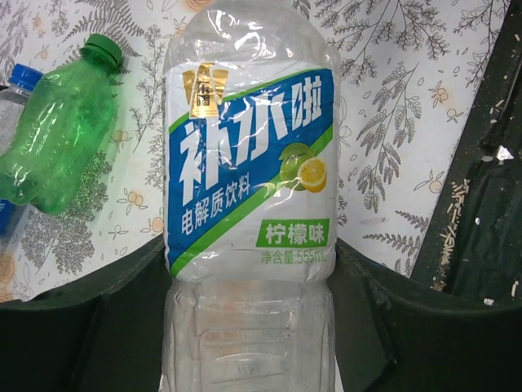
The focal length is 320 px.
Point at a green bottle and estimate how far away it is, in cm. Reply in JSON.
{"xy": [68, 116], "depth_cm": 25.3}
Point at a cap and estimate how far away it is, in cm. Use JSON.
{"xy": [24, 77], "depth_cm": 28.0}
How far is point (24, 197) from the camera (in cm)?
23.8
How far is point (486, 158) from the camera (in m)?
0.213
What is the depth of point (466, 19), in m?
0.220
